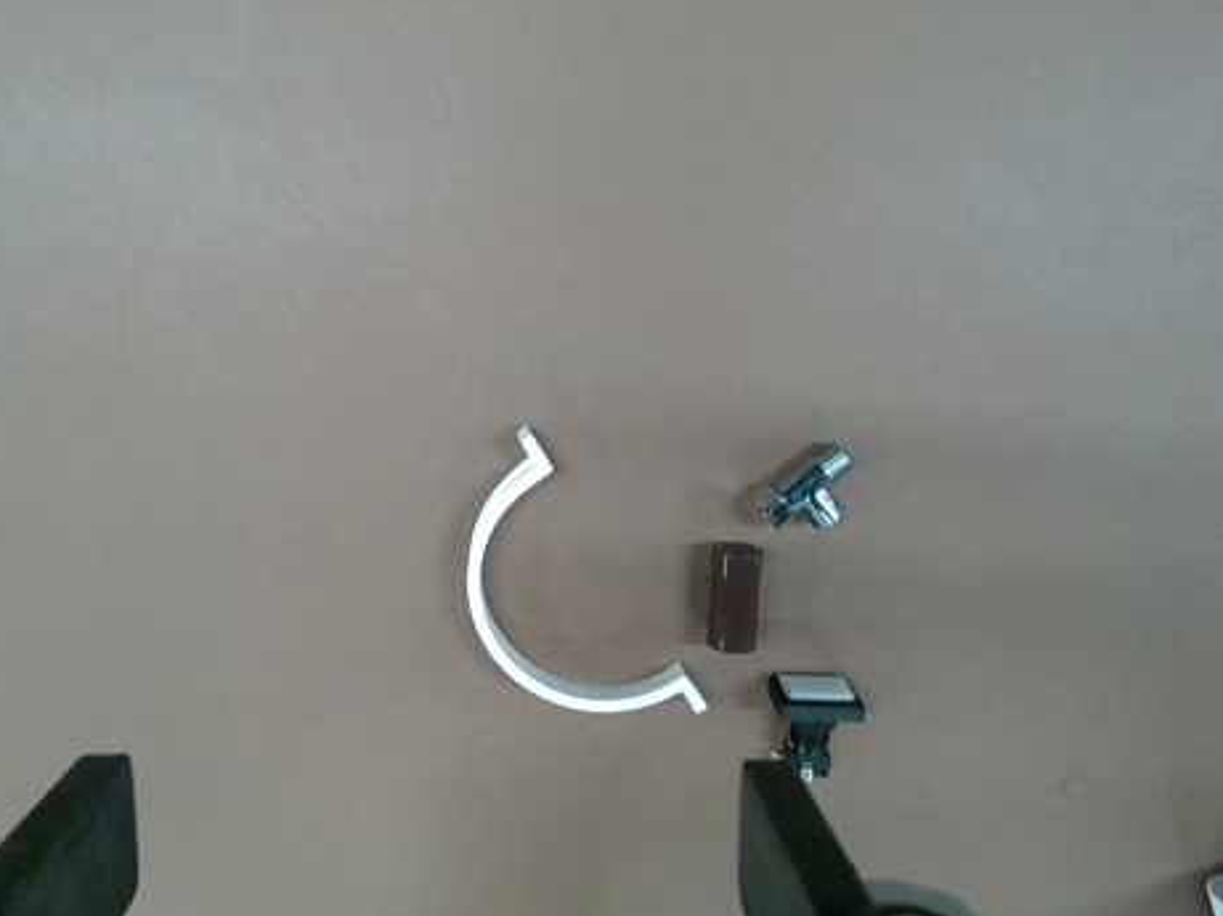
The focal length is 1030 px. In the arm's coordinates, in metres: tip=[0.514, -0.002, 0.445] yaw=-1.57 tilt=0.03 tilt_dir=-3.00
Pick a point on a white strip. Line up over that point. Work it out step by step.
White strip: pixel (531, 471)
Spot straight below the gripper: (482, 447)
Error right in the image: about 0.028 m
Error up in the image: about -0.012 m
Image right, in the arm's axes = (cos(yaw), sin(yaw)) = (cos(-1.57), sin(-1.57)) = (0.001, -1.000)
Image up, in the arm's axes = (-sin(yaw), cos(yaw)) = (1.000, 0.001)
Move = error right * image right + error up * image up = 0.028 * (0.001, -1.000) + (-0.012) * (1.000, 0.001) = (-0.012, -0.028) m
Target = tip + move = (0.514, -0.002) + (-0.012, -0.028) = (0.502, -0.030) m
Distance to move = sqrt((-0.012)^2 + (-0.028)^2) = 0.030 m
Already lined up (within 0.02 m)? 0.030 >= 0.02, so no
